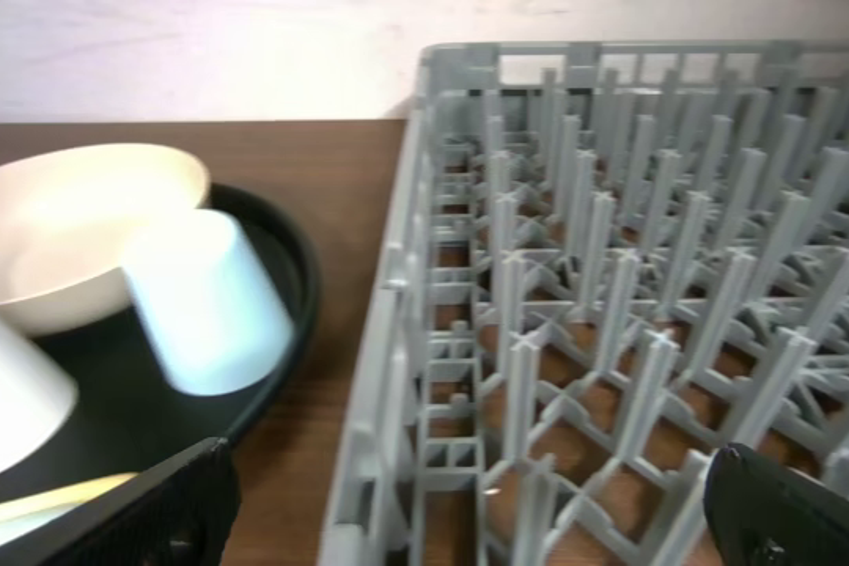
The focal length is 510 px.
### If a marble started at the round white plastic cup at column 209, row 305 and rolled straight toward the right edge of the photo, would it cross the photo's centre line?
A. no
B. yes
B.

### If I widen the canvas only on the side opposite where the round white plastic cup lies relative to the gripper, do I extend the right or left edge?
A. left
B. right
B.

